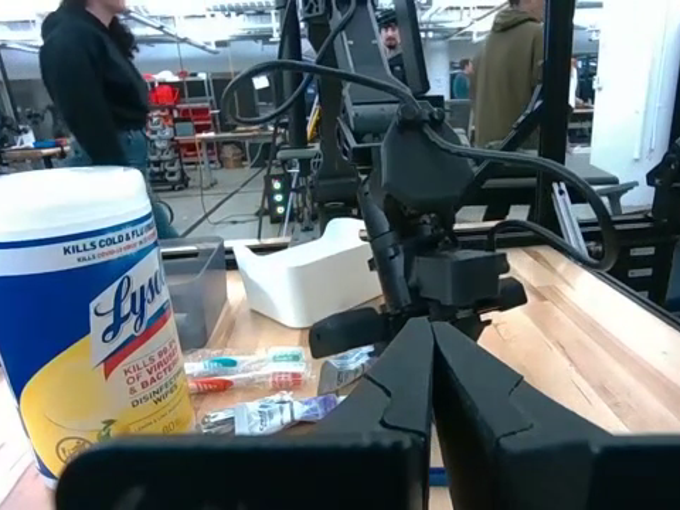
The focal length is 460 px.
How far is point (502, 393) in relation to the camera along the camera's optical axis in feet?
0.221

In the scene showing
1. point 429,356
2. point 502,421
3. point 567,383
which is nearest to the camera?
point 502,421

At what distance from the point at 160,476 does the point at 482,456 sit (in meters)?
0.046

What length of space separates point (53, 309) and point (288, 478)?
26.4 cm

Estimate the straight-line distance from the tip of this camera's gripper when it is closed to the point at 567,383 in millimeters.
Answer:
356

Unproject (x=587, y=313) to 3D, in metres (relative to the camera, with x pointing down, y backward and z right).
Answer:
(0.069, -0.508, 0.290)

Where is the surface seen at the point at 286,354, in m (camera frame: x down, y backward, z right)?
(0.100, -0.464, -0.051)

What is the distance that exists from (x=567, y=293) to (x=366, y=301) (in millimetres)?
258

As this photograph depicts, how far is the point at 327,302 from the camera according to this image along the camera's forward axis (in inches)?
21.54

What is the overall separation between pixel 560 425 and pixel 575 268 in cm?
65.7

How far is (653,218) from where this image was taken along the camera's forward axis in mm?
755

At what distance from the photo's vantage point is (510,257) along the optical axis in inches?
27.49

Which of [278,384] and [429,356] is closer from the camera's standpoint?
[429,356]

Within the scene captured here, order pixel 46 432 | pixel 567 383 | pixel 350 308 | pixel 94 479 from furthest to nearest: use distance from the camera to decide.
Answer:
pixel 350 308 > pixel 567 383 > pixel 46 432 > pixel 94 479

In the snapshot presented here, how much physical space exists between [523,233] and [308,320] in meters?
0.440

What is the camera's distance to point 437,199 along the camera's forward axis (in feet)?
0.976

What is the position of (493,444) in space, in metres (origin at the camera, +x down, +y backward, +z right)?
(0.025, -0.059, 0.021)

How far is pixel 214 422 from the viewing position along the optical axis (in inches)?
14.58

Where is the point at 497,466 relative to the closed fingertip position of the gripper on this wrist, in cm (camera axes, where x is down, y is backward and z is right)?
(0.8, 5.0, -0.1)

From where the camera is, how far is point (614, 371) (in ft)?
1.327

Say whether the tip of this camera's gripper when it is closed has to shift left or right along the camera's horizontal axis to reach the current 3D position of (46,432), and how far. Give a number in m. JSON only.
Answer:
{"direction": "left", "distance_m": 0.190}

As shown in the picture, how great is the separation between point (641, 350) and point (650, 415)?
107mm

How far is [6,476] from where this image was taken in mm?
365

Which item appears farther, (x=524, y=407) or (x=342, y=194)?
(x=342, y=194)

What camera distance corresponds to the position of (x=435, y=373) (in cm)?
8.5

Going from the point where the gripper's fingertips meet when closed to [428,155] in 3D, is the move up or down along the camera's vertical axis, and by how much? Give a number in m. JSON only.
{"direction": "up", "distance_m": 0.085}

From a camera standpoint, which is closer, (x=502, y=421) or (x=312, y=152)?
(x=502, y=421)
